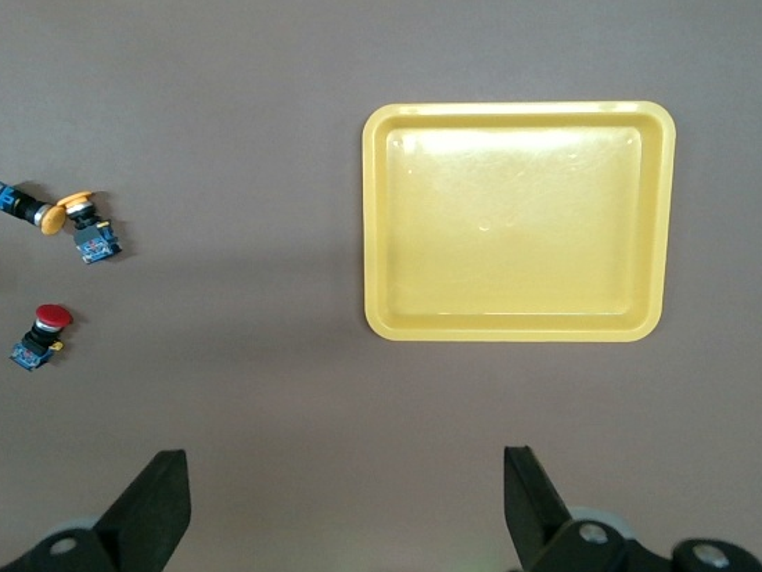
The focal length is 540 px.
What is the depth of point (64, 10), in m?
0.597
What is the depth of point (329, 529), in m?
0.693
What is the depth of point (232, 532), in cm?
70.1
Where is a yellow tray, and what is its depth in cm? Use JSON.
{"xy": [516, 218], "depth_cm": 61.2}
